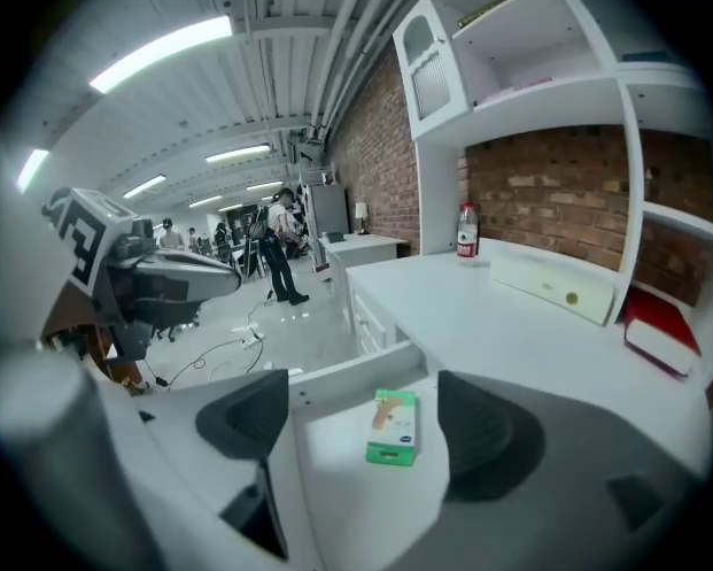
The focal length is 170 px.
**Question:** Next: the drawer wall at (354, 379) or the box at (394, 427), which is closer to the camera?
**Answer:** The box

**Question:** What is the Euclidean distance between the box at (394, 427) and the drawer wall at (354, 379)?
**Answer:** Around 11 cm

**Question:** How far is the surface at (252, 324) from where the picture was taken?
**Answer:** Around 181 cm

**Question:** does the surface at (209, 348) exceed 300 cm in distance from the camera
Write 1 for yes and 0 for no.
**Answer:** 0

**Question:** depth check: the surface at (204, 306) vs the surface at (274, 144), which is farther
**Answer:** The surface at (274, 144)

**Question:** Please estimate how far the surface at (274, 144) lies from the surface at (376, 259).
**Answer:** Around 391 cm

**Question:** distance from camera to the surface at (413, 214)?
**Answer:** Around 121 cm

